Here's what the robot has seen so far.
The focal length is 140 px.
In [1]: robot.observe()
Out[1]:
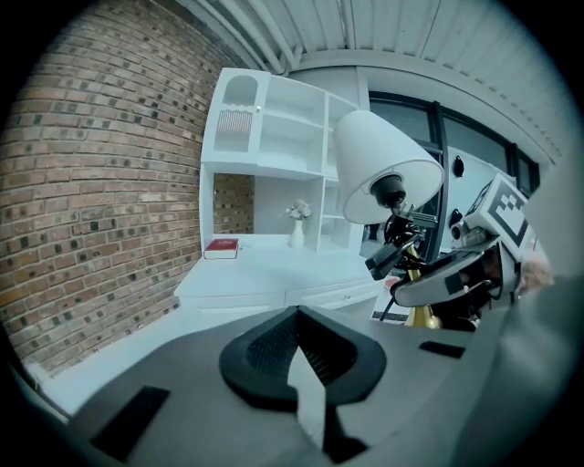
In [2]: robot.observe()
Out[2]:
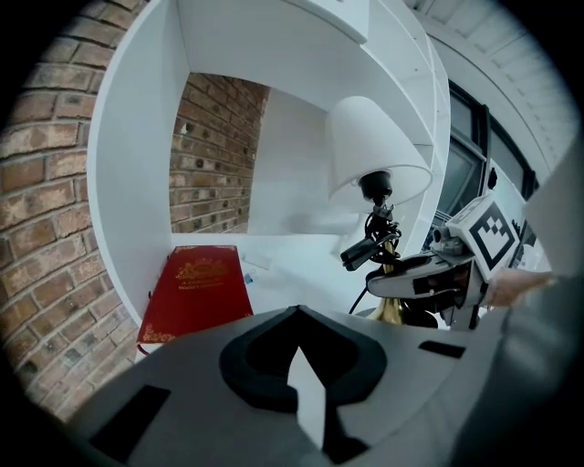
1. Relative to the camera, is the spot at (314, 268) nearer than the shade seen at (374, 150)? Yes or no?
No.
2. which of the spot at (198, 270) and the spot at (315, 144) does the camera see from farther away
The spot at (315, 144).
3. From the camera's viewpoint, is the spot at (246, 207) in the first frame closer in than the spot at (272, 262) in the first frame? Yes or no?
No.
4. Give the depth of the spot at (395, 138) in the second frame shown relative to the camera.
108 mm.
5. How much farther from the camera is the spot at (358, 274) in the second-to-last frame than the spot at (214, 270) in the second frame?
388 mm.
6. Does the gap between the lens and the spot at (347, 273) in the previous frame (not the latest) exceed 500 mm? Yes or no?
Yes.
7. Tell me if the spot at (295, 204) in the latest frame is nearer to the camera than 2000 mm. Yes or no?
Yes.
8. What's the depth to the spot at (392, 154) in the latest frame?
109 mm.
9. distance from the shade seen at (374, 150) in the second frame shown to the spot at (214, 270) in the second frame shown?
331 mm.
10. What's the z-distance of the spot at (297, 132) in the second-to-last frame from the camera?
828 mm.
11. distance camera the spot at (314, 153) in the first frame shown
873 mm.
